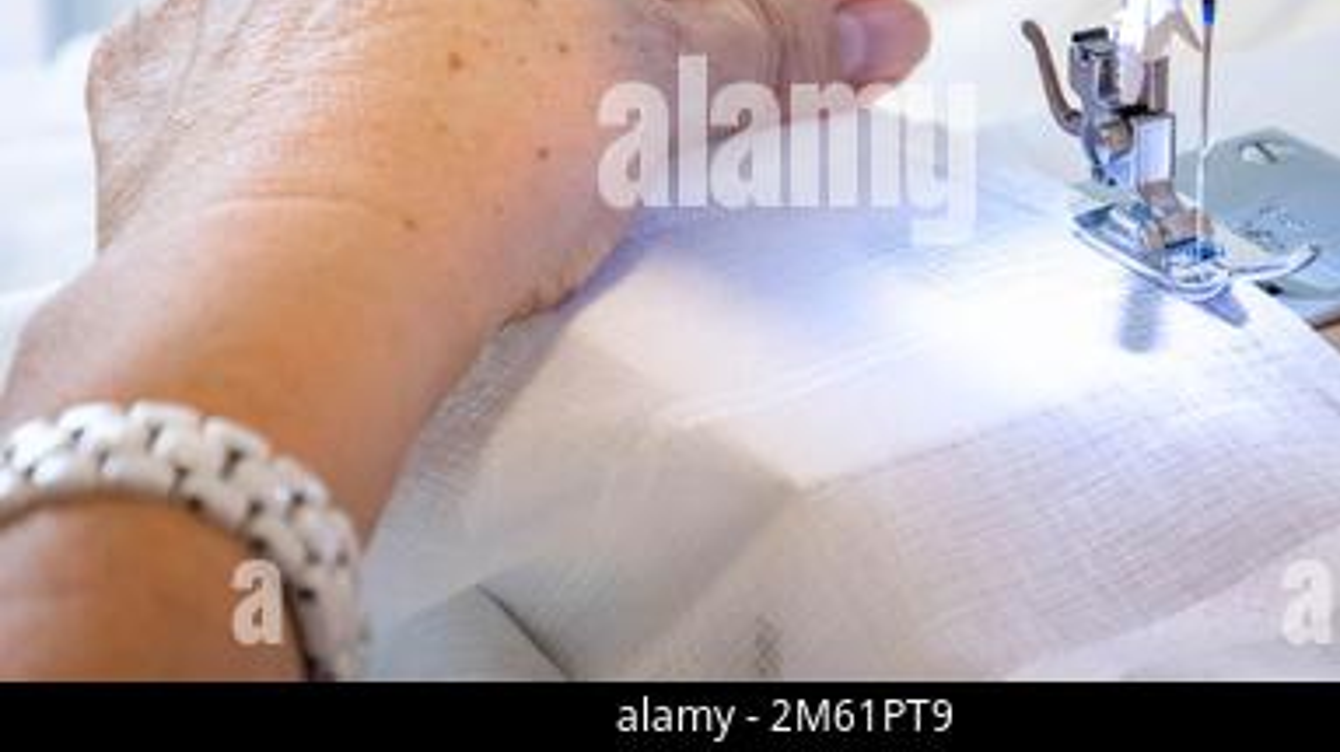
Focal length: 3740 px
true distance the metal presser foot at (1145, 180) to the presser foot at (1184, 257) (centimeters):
1.1
